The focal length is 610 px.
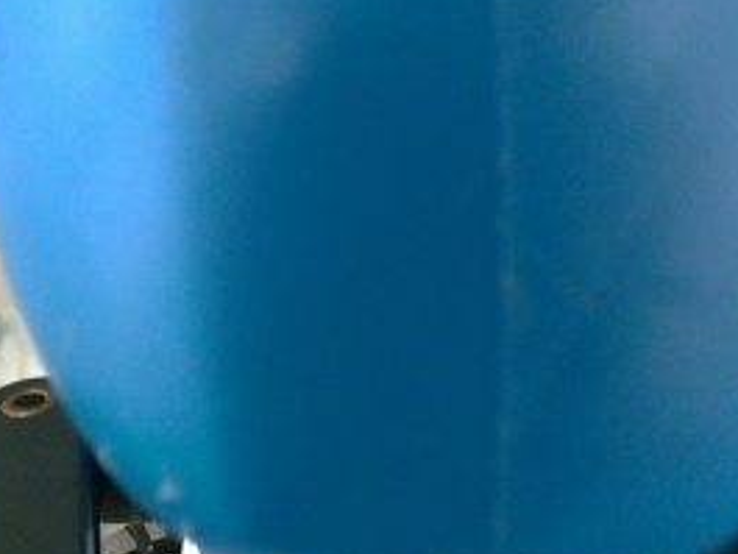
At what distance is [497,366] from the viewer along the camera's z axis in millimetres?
54

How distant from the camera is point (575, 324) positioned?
54mm

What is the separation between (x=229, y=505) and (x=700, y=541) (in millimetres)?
52

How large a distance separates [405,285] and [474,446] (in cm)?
1.7

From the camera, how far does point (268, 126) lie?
45 mm

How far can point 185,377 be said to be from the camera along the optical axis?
54 mm

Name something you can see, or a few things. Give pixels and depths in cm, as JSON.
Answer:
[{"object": "blue bottle wall", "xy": [419, 243], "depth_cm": 4.9}]

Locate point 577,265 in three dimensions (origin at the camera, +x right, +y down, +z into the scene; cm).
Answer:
(1.7, -0.1, 5.2)

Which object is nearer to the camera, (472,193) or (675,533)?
(472,193)

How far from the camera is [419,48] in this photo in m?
0.045

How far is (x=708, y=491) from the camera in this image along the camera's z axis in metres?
0.068

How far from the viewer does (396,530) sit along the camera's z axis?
0.060 m

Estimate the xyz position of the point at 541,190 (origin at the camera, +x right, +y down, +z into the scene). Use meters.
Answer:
(0.013, -0.007, 0.049)

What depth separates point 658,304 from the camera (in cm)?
5.5

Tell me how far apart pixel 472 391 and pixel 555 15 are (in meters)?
0.031
